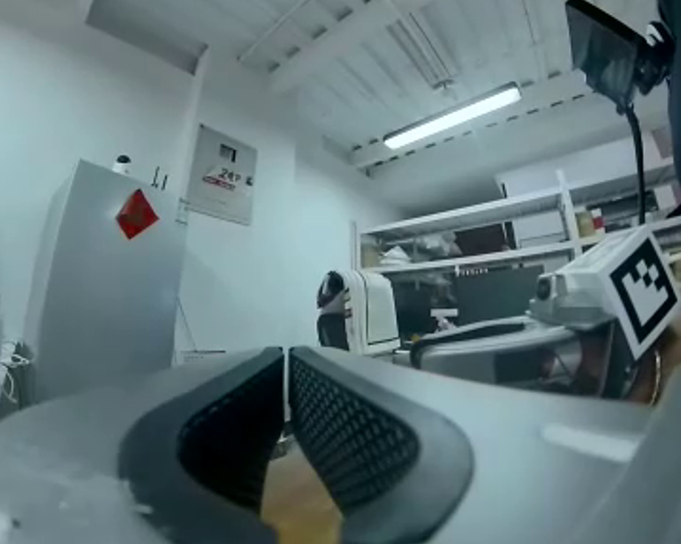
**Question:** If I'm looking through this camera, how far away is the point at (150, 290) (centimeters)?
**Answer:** Depth: 96 centimeters.

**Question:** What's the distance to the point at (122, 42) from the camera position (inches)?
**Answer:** Depth: 44 inches.

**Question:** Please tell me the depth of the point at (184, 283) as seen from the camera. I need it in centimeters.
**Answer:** 141 centimeters, roughly.

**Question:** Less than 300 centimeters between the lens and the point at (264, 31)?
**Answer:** Yep.

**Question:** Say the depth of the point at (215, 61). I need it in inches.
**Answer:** Estimated at 60 inches.

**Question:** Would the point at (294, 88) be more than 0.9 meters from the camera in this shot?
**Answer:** Yep.

